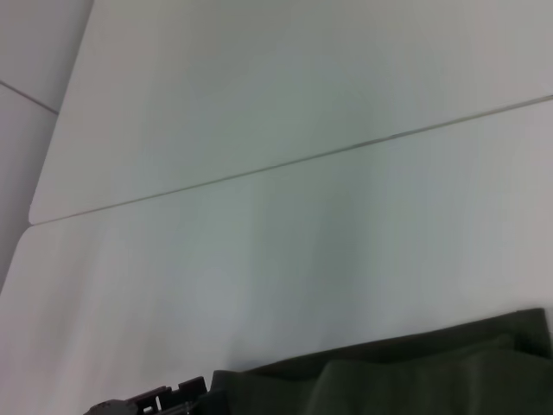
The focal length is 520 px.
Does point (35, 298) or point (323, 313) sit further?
point (35, 298)

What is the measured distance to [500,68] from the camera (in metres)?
0.370

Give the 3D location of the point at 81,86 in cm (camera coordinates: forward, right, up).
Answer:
(85.0, -32.1, 19.8)

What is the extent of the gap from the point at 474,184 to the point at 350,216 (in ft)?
0.312

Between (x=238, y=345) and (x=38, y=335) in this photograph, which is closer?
(x=238, y=345)

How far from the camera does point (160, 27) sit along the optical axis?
0.748 meters

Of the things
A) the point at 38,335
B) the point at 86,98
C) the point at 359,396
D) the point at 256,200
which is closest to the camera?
the point at 359,396

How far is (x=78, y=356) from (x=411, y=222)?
1.289ft

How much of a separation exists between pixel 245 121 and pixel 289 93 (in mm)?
57

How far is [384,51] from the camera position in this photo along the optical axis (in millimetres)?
448

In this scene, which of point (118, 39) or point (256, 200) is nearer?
point (256, 200)

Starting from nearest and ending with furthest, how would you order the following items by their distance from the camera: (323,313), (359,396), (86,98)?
(359,396), (323,313), (86,98)

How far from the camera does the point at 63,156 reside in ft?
2.590

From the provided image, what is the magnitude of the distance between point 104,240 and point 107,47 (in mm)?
375

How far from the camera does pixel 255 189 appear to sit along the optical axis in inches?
19.14

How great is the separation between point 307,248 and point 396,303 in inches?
3.70

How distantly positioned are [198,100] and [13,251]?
420 mm

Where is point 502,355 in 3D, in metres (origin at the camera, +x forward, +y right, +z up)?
(0.287, 0.120, -0.079)

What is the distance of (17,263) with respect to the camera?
2.451 ft

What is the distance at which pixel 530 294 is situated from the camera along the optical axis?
0.300 metres

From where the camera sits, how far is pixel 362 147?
42.2 cm

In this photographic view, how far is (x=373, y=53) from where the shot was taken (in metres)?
0.456

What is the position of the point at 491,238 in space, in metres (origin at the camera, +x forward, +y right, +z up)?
(0.327, 0.130, -0.018)
